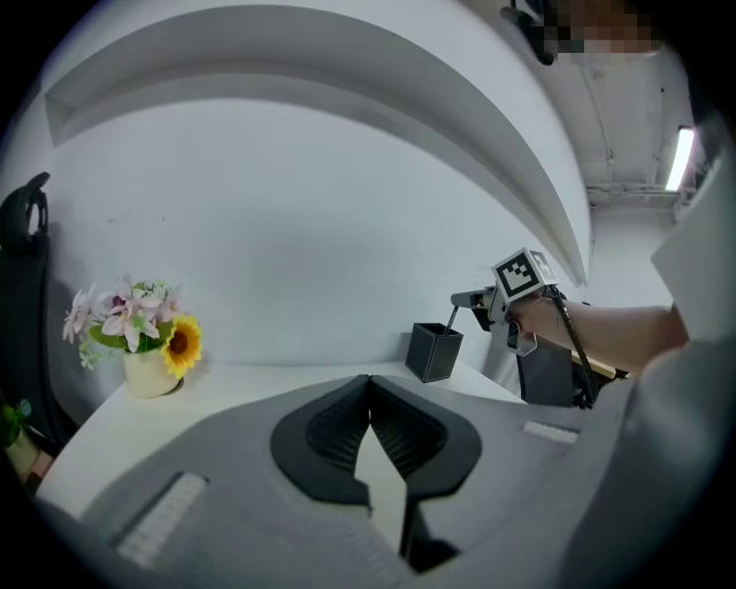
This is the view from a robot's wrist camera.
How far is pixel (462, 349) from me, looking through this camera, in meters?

approximately 0.576 meters

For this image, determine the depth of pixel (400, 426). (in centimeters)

approximately 7.5 centimeters

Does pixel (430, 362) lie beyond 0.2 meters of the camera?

yep

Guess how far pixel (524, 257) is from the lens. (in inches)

approximately 7.7 inches

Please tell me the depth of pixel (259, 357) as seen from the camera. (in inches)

approximately 12.6 inches

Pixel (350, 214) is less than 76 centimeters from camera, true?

yep

